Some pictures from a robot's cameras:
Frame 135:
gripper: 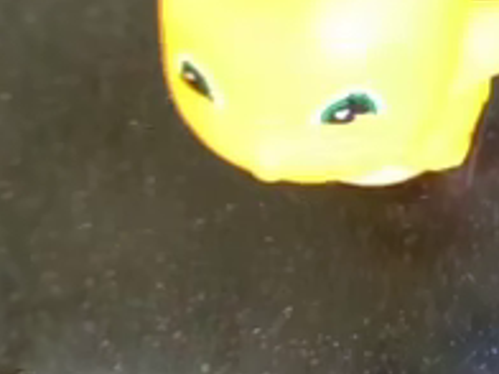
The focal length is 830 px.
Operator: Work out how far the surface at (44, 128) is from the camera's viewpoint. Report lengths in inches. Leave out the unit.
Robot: 12.1
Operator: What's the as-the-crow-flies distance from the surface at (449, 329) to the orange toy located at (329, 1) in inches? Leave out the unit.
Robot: 5.7
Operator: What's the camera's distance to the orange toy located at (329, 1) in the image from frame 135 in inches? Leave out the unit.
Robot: 5.6
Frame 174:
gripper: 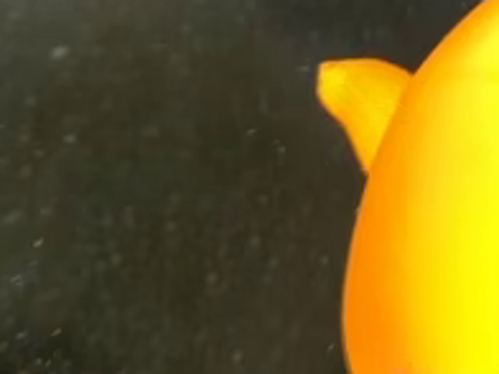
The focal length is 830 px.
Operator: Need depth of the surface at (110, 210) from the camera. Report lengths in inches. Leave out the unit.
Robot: 9.3
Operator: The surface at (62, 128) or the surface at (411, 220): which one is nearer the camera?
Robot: surface at (411, 220)
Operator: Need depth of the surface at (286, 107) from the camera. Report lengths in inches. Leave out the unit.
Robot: 8.9
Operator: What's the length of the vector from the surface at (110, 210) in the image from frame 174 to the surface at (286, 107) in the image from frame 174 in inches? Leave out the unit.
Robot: 2.2
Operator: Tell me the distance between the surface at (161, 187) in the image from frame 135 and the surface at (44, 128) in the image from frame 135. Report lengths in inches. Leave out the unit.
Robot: 2.0
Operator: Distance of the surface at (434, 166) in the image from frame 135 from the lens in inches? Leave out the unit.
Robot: 9.7
